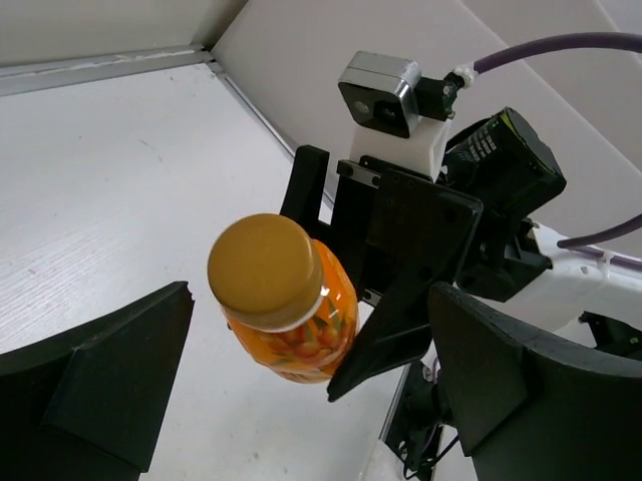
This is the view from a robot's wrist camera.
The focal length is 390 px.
Which of the spot at pixel (59, 32) and the spot at pixel (600, 66) is at the front, depth-wise?
[A] the spot at pixel (59, 32)
[B] the spot at pixel (600, 66)
-> A
Please tell me the depth of the spot at pixel (220, 445) as seen from the camera.
[A] 26.5 in
[B] 11.8 in
[C] 17.7 in
-> C
What depth does the camera see the spot at pixel (120, 419) at?
[A] 2.2 in
[B] 3.9 in
[C] 1.2 in
-> B
Tell me the distance between the camera and the spot at pixel (188, 452).
[A] 16.7 in
[B] 34.4 in
-> A
Looking at this photo, would you say the spot at pixel (498, 184) is nearer to the camera than the spot at pixel (275, 196)?
[A] Yes
[B] No
-> A
